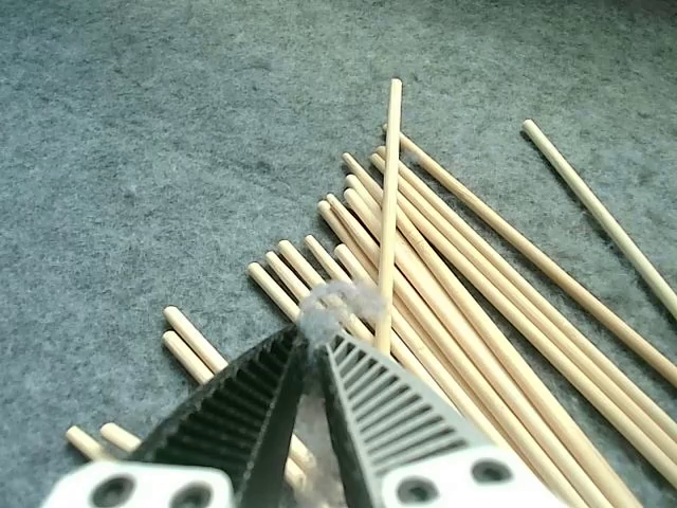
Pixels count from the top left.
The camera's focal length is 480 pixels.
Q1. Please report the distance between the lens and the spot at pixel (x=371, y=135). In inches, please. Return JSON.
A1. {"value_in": 9.2}

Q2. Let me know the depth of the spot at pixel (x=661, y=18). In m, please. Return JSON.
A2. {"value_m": 0.284}

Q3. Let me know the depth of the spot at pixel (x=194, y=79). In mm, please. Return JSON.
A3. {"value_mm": 250}

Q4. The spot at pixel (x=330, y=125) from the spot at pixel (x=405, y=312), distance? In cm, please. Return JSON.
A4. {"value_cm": 10.5}

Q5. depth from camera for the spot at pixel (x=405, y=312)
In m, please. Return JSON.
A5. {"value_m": 0.182}

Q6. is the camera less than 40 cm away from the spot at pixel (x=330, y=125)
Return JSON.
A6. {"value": true}

